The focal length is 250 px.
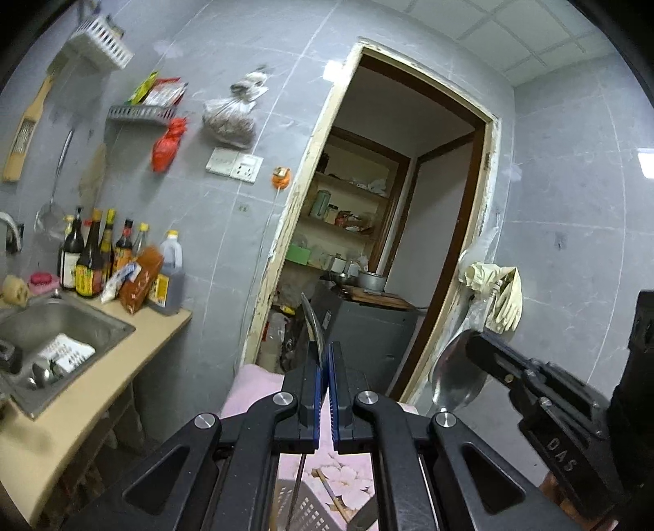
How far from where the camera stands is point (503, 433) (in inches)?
22.88

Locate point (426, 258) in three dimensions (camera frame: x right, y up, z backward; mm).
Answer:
(655, 169, -1505)

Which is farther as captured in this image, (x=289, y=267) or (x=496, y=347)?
(x=289, y=267)

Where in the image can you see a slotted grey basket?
(305, 513)

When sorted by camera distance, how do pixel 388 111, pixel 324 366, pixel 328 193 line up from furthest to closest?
pixel 328 193 > pixel 388 111 > pixel 324 366

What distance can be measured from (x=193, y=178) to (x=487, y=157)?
119.1 centimetres

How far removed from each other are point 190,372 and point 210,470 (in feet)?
3.027

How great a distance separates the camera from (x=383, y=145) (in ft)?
6.465

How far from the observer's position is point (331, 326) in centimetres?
126.3

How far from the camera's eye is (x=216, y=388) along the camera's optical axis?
2.746ft

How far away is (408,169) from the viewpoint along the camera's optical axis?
6.532 feet

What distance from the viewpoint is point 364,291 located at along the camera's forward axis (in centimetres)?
144.9

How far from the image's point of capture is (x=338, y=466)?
366mm

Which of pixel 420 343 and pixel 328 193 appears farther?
pixel 328 193

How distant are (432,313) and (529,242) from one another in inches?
20.87

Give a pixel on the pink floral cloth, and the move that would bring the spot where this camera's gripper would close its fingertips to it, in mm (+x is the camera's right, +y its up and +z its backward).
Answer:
[348,478], offset (43, -302, -211)

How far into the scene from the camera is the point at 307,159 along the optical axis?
74.4 cm

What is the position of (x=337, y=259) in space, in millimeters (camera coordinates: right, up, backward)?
(119, 215, -2106)

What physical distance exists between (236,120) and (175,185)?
0.289 metres

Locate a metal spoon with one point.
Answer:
[313,323]
